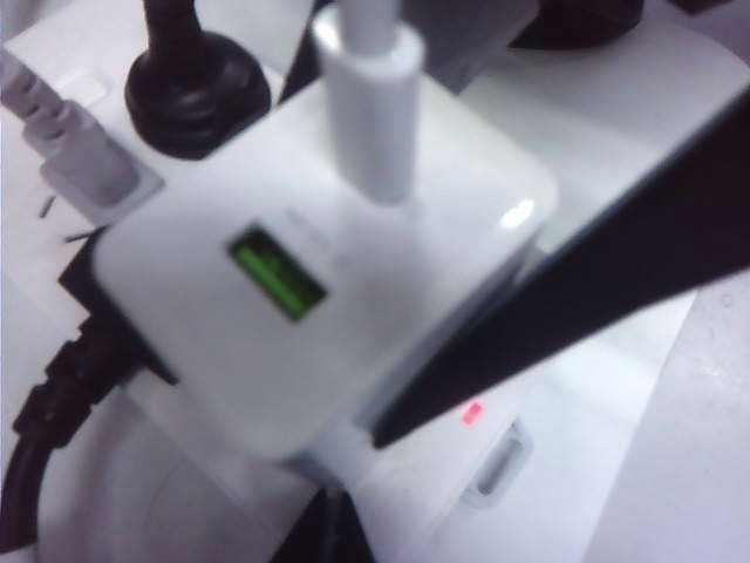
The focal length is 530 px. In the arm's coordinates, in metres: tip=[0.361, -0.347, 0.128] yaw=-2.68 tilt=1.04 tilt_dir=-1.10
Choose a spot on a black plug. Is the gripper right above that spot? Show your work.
Black plug: at (193, 76)
Spot straight below the gripper: (347, 524)
Offset right in the image ≈ -0.046 m
Offset up in the image ≈ 0.109 m
Image right, in the arm's axes = (cos(yaw), sin(yaw)) = (cos(-2.68), sin(-2.68)) = (-0.895, -0.445)
Image up, in the arm's axes = (-sin(yaw), cos(yaw)) = (0.445, -0.895)
Move = offset right × image right + offset up × image up = -0.046 × (-0.895, -0.445) + 0.109 × (0.445, -0.895) = (0.090, -0.077) m
Target = tip + move = (0.361, -0.347) + (0.090, -0.077) = (0.451, -0.424) m
Distance to move = √(0.090² + (-0.077)²) = 0.118 m
Lined up (within 0.02 m)? 0.118 ≥ 0.02, so no
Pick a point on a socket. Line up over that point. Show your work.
Socket: at (633, 106)
Spot straight below the gripper: (347, 524)
Offset right in the image ≈ 0.103 m
Offset up in the image ≈ 0.153 m
Image right, in the arm's axes = (cos(yaw), sin(yaw)) = (cos(-2.68), sin(-2.68)) = (-0.895, -0.445)
Image up, in the arm's axes = (-sin(yaw), cos(yaw)) = (0.445, -0.895)
Move = offset right × image right + offset up × image up = 0.103 × (-0.895, -0.445) + 0.153 × (0.445, -0.895) = (-0.024, -0.183) m
Target = tip + move = (0.361, -0.347) + (-0.024, -0.183) = (0.337, -0.530) m
Distance to move = √((-0.024)² + (-0.183)²) = 0.185 m
Lined up to begin with (within 0.02 m)? 0.185 ≥ 0.02, so no
